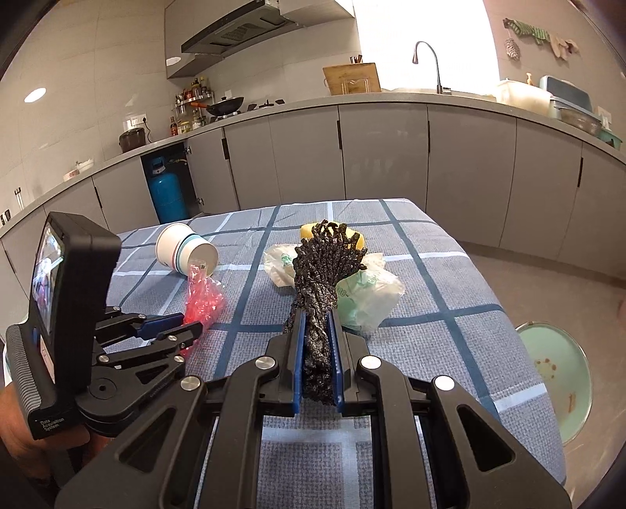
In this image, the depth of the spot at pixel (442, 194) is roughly 99.3 centimetres.
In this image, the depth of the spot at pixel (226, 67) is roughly 163.0 centimetres.
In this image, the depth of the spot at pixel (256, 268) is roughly 31.3 centimetres.
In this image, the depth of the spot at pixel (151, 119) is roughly 159.6 centimetres.
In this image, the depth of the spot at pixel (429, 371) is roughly 15.9 centimetres.
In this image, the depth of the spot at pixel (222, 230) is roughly 42.3 centimetres.
